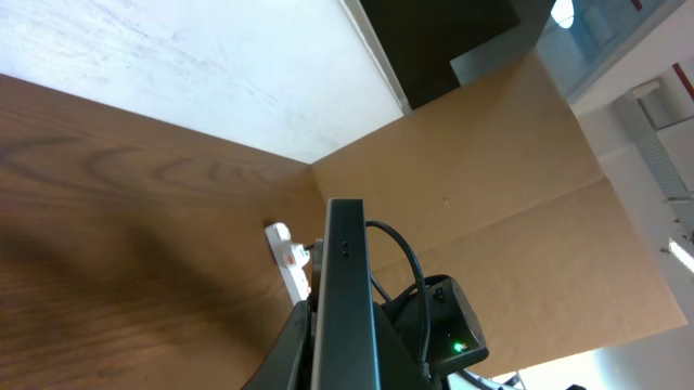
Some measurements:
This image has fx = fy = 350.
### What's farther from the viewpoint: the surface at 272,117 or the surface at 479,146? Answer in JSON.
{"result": "surface at 479,146"}

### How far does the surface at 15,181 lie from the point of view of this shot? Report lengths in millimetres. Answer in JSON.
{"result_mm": 356}

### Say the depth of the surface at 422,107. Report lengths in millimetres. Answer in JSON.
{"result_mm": 1108}

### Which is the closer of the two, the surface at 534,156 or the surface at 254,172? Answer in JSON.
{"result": "surface at 254,172"}

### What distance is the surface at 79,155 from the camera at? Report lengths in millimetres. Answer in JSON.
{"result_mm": 433}

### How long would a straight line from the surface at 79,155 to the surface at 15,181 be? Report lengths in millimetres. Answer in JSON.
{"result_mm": 85}

